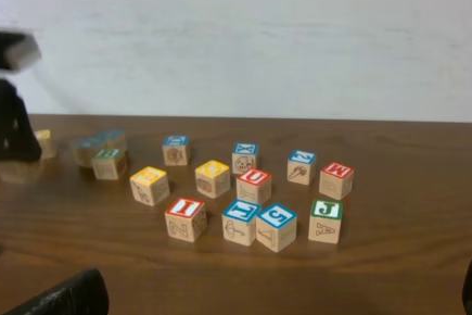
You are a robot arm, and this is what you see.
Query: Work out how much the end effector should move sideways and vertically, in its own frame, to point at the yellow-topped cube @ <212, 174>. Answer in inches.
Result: left by 3.0 inches; down by 3.9 inches
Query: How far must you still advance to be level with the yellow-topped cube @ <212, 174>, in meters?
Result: 0.289 meters
